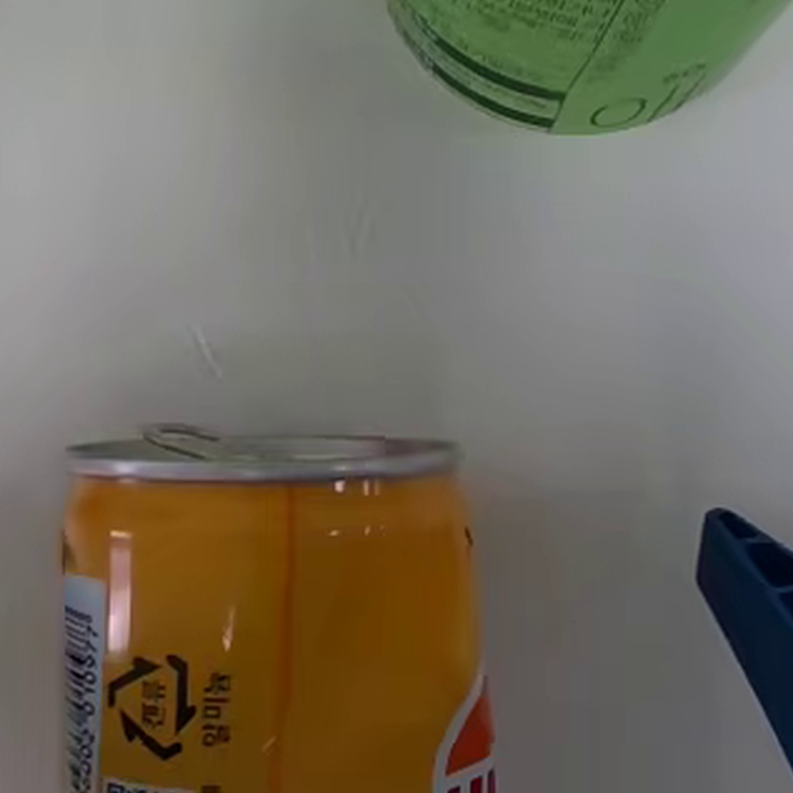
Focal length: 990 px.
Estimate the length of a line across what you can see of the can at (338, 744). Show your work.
Actual span ≈ 5.1 cm
Endpoints: (66, 744), (491, 744)
Apparent span = 491 − 66 = 425 px
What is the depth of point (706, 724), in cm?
14.5
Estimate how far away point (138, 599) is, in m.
0.104
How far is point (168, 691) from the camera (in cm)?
10.1
